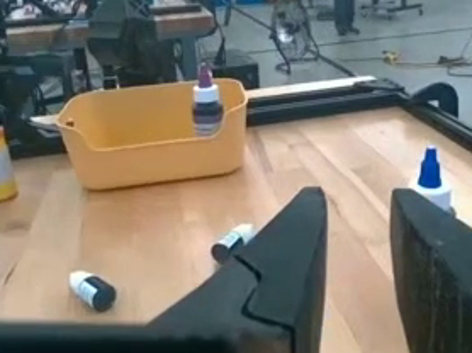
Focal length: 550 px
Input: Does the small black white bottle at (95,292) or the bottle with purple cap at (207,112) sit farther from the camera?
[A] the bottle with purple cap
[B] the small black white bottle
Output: [A]
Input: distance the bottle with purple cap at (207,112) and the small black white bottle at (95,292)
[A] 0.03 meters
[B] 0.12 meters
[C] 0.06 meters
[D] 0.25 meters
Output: [D]
